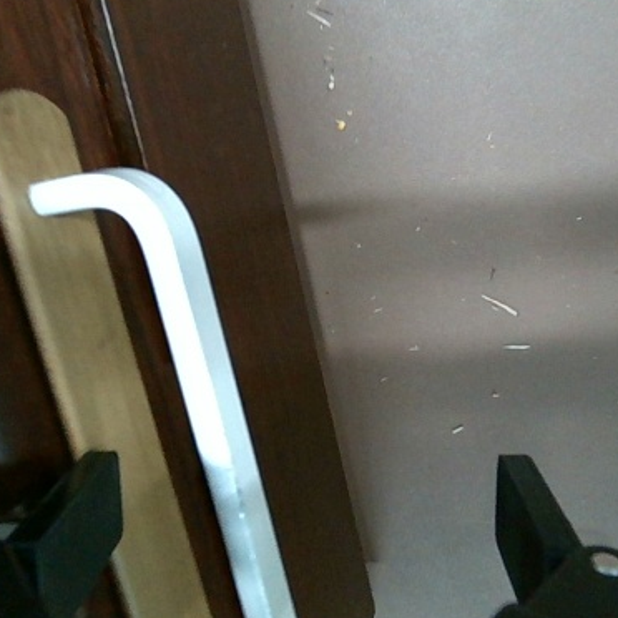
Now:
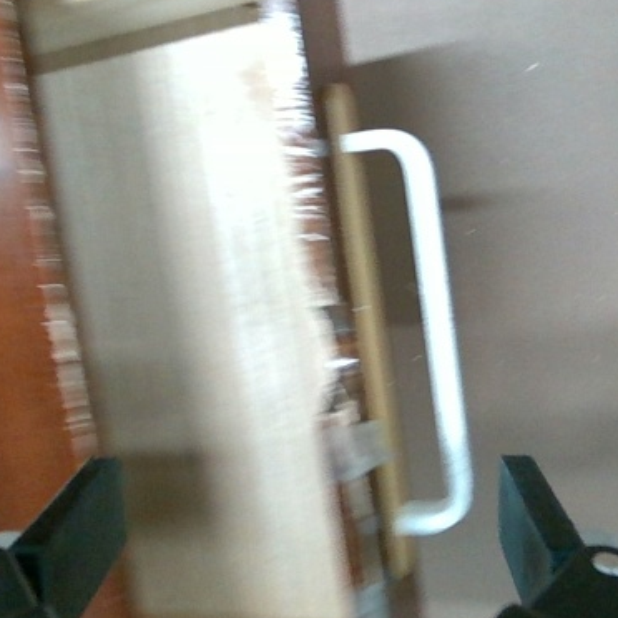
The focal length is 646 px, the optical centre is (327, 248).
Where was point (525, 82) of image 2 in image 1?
out of view
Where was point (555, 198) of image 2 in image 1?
out of view
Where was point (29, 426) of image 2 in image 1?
out of view
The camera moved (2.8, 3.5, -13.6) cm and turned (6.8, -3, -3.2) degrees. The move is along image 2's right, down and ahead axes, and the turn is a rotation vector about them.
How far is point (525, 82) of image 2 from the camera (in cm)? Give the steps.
Same point in image 1: out of view, so can't triangulate
Estimated depth ≈ 37.3 cm
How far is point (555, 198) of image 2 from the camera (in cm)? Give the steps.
Same point in image 1: out of view, so can't triangulate
Estimated depth ≈ 37.6 cm
